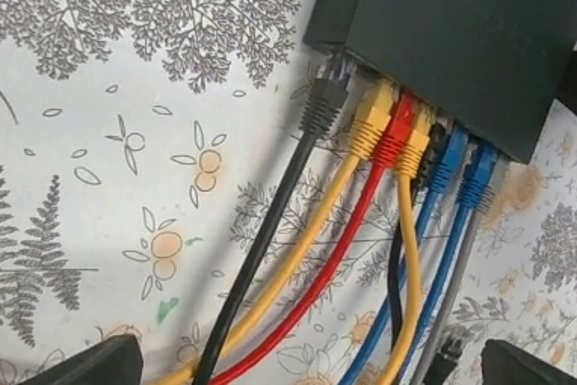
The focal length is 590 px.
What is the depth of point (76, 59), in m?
0.187
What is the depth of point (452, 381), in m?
0.406
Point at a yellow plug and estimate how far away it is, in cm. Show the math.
Location: (372, 118)
Opposite edges: (352, 154), (390, 82)
Apparent span = sqrt((390 - 352)^2 + (154 - 82)^2) = 81 px
Physical span: about 3.4 cm
Depth = focal length * physical span / apparent span = 590 * 3.4 / 81 = 24.8 cm
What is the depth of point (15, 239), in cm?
19.4
